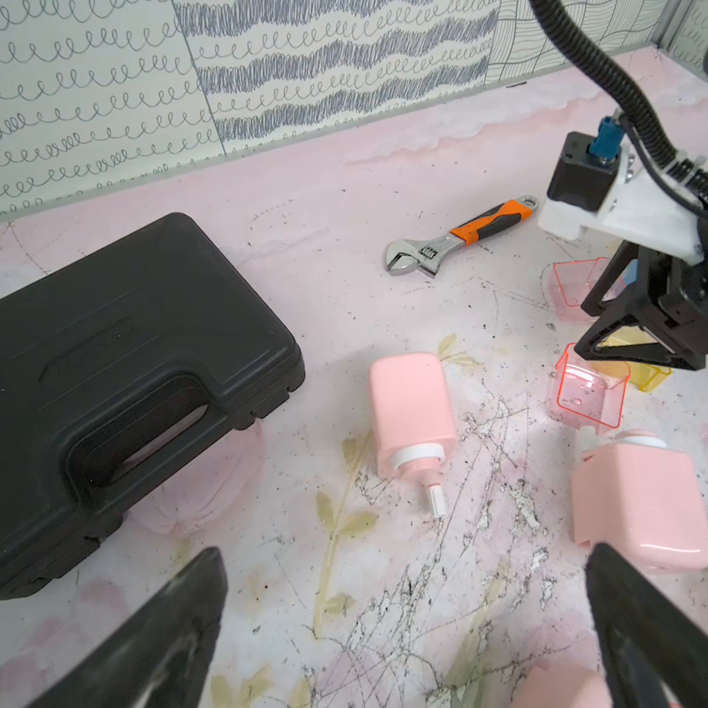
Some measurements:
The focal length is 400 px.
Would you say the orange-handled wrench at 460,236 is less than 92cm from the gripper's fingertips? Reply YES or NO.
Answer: YES
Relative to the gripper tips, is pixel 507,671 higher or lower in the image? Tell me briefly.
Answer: In the image, pixel 507,671 appears lower than the gripper tips.
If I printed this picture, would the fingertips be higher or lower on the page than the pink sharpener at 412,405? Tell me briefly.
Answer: The fingertips are lower in the picture.
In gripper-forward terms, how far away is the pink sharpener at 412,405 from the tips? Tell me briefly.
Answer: Looking down the gripper's axis, the fingertips are behind the pink sharpener at 412,405 by 6.1in.
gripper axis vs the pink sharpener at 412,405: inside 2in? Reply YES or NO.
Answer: NO
